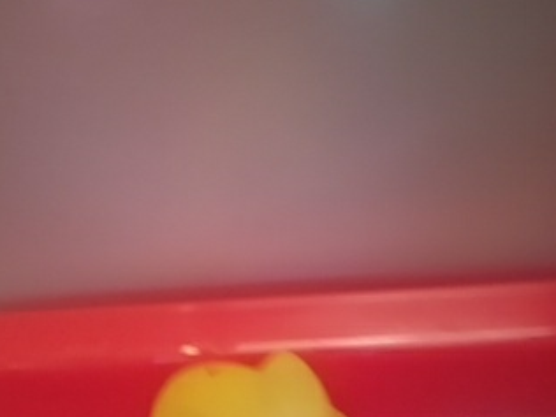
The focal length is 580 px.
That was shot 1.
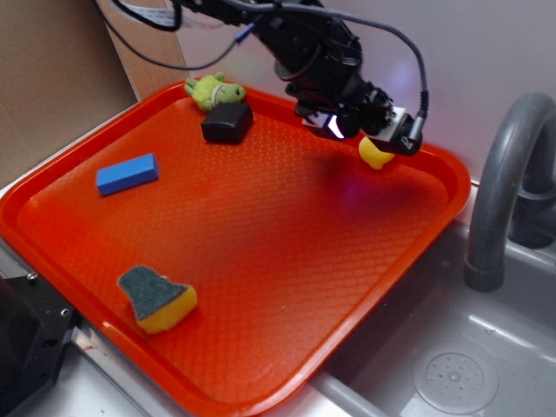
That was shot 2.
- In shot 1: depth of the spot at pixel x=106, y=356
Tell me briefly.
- Around 94 mm.
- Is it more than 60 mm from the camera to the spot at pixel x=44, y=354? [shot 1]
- yes
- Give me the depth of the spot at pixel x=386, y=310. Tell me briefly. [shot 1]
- Roughly 96 mm from the viewpoint.
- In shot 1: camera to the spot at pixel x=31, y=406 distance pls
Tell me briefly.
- Close to 97 mm.
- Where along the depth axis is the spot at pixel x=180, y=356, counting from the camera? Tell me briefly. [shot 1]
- Roughly 93 mm.
